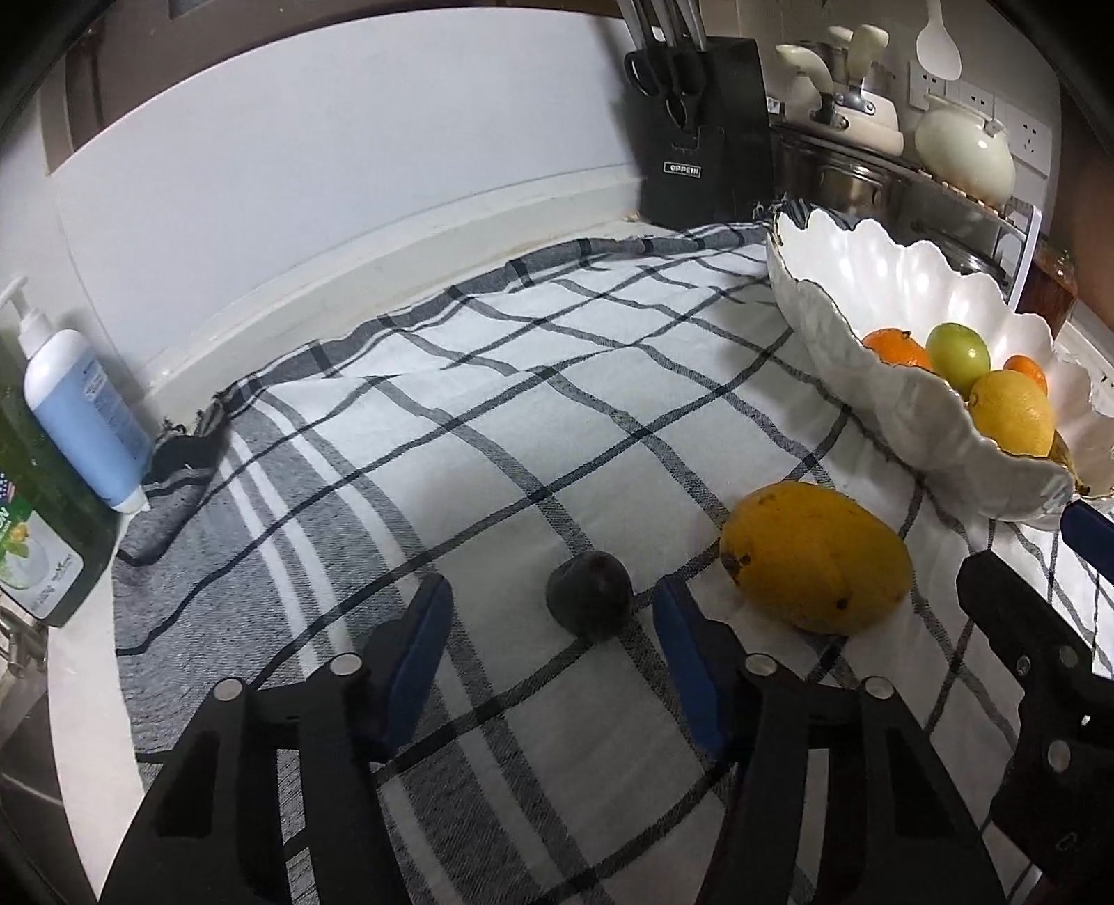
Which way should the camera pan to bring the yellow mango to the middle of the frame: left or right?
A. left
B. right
B. right
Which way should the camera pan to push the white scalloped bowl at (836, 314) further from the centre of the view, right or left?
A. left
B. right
A. left
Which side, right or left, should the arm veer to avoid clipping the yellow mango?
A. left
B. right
A. left
